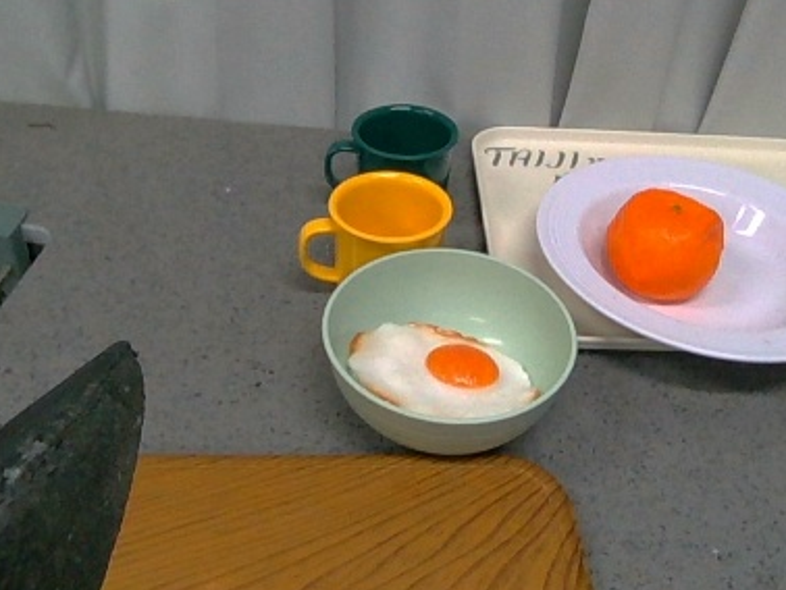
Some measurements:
1. does the gripper need to shift right to line up with the wooden board seen at <348, 582>
(yes/no)
No.
2. From the wrist camera's point of view, how high or low is the wooden board seen at <348, 582> relative to the gripper's aim? In cm, please.
24.9 centimetres down.
3. What's the camera depth reading for the wooden board seen at <348, 582>? In cm, please.
36.0 centimetres.
